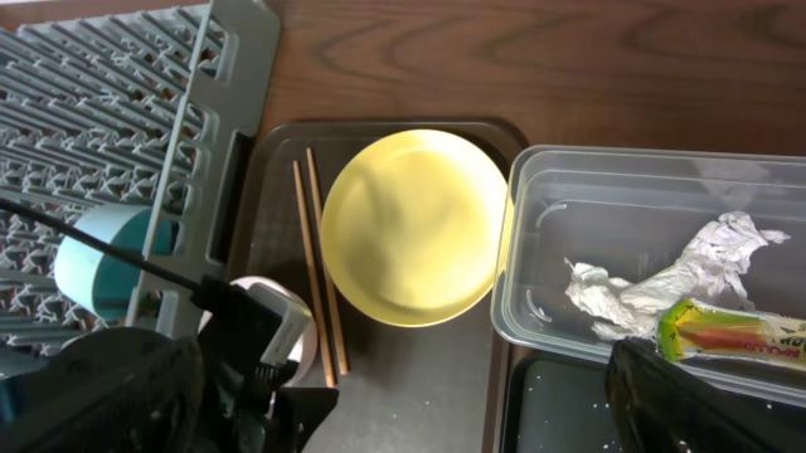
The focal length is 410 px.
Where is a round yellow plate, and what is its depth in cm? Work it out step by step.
Pixel: (412, 215)
Edges: (395, 323), (427, 130)
Span in pixels = sqrt((427 - 395)**2 + (323 - 130)**2) = 196 px
Real span ~ 18.8 cm
Depth = focal length * real span / span in pixels = 410 * 18.8 / 196 = 39.3 cm
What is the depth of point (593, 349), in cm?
28.6
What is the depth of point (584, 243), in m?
0.34
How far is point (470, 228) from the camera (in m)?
0.38
